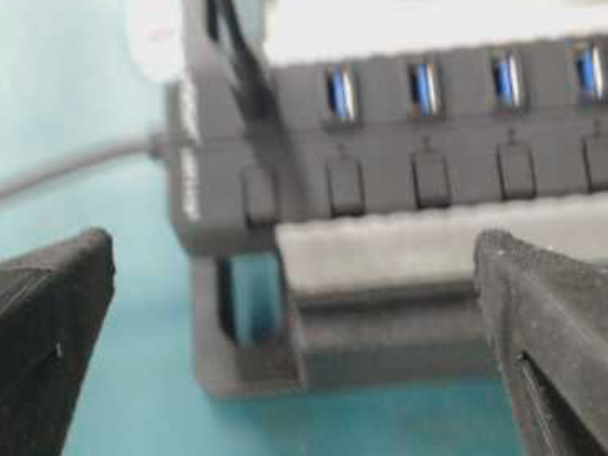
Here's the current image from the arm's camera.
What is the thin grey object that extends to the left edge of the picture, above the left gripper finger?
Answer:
A cable
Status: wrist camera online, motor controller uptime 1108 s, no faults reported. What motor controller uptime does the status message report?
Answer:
1108 s
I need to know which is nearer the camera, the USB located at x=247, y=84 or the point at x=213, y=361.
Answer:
The USB located at x=247, y=84.
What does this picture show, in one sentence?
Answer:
It shows a robot gripper's two dark fingers in front of a multi-port USB hub held in a grey mount on a blue-green surface.
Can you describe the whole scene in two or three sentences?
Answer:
A dark grey USB hub with a row of blue-lined ports and a matching row of buttons sits in a grey holder on a blue-green surface. A dark cable is plugged into the port at the left end, and a grey cable runs out of the hub's left side. Two dark gripper fingers reach in from the lower left and lower right, and the view is somewhat blurry.
